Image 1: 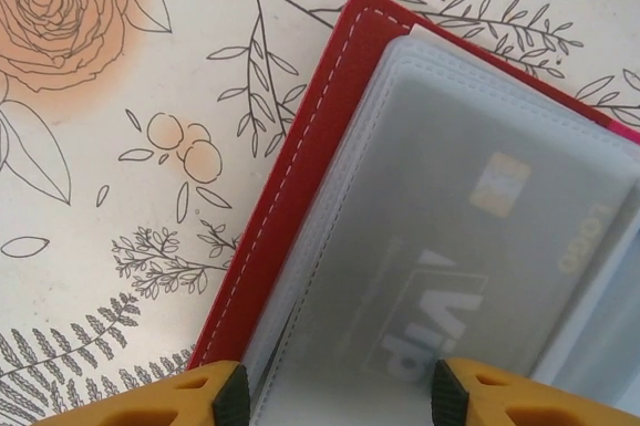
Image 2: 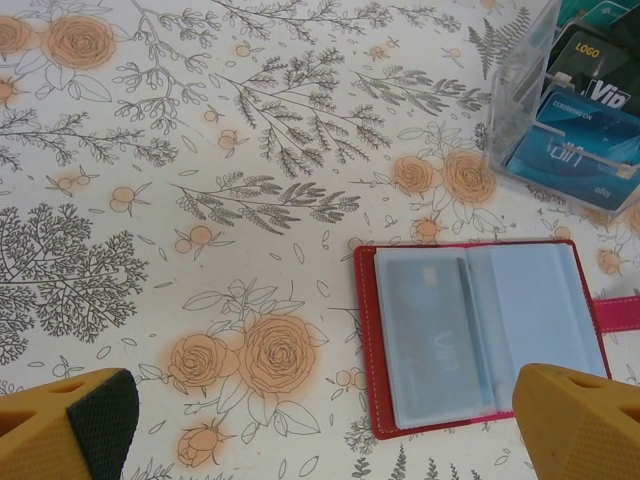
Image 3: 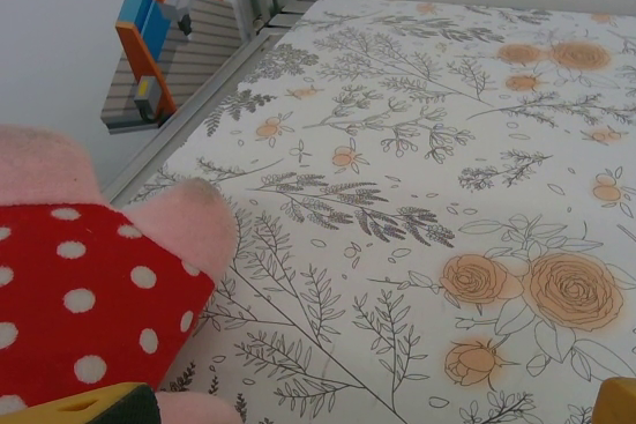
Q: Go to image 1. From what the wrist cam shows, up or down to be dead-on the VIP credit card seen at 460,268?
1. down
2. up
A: 2
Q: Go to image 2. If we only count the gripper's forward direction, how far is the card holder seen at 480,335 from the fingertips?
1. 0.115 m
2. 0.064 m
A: 1
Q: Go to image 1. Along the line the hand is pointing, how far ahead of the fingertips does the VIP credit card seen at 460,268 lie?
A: 0.008 m.
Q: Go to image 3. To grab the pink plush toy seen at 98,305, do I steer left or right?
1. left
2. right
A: 1
